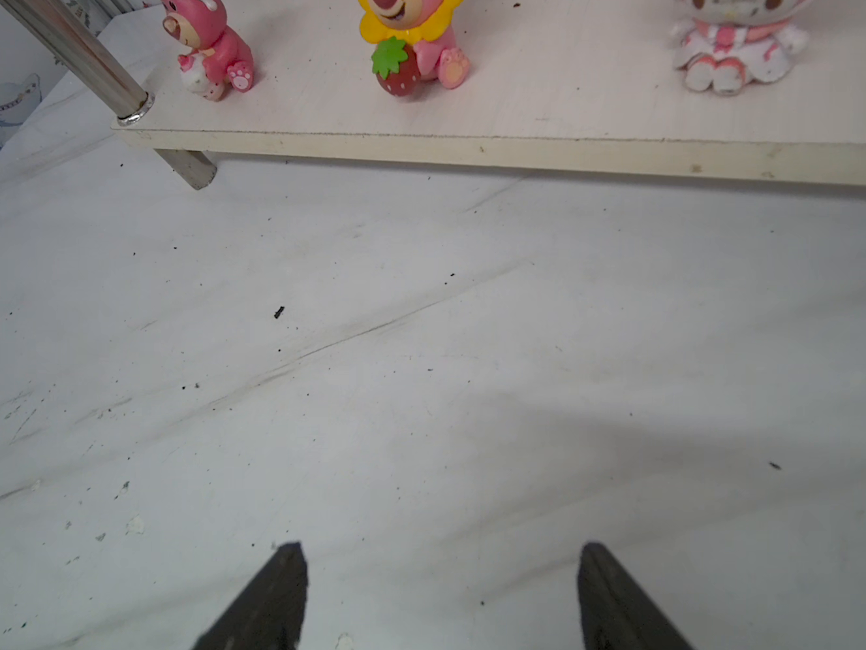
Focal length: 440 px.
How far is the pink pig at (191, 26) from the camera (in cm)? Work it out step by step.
True size ≈ 3.3 cm
Edge pixels: (169, 34), (226, 14)
Size in the image = √((226 - 169)² + (34 - 14)²) = 60 px
Depth = focal length · true size / size in the image = 440 · 3.3 / 60 = 24.2 cm
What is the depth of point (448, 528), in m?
0.183
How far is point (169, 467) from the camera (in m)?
0.244
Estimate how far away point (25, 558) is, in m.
0.247
